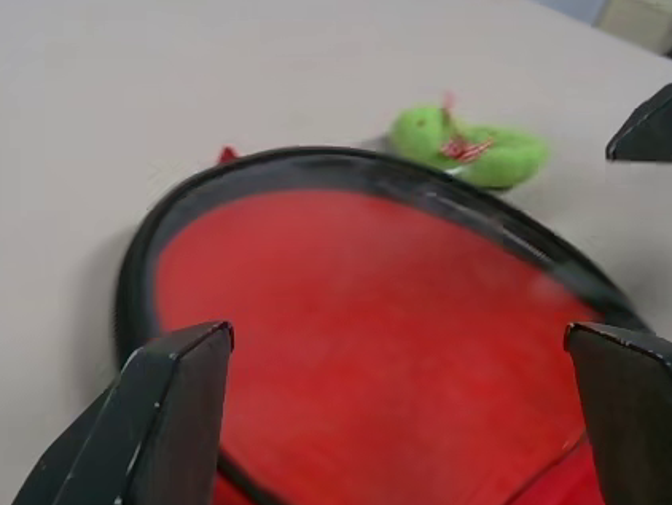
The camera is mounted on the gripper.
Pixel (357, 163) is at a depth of 27 centimetres.
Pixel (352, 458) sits 17 centimetres from the camera.
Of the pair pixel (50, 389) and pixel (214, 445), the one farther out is pixel (50, 389).
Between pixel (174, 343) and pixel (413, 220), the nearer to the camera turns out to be pixel (174, 343).
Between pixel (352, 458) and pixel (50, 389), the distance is 8 centimetres.
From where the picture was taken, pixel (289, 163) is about 25 centimetres away.
